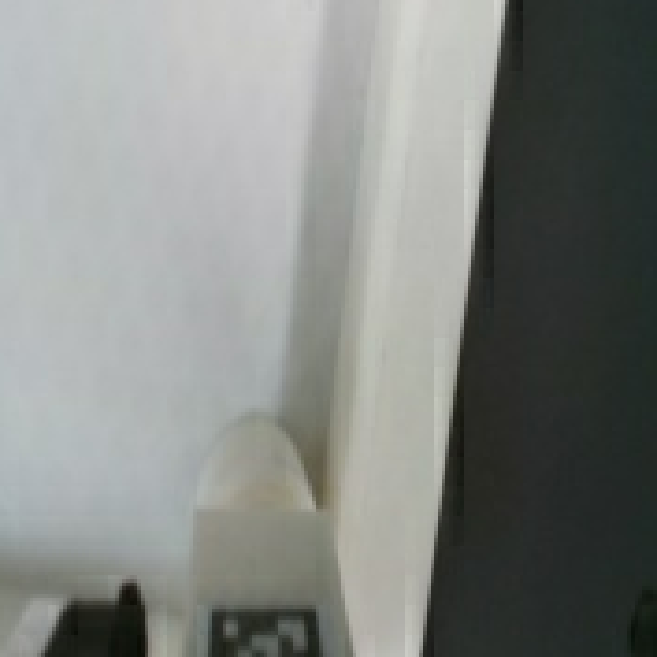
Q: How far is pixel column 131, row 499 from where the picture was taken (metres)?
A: 0.167m
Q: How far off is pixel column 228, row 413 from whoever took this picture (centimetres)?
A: 16.9cm
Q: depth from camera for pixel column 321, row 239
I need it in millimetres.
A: 167mm
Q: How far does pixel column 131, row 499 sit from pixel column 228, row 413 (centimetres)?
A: 3.0cm
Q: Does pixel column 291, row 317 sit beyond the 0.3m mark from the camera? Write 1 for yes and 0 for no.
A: 0
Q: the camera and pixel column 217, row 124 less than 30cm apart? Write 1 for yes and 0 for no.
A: 1
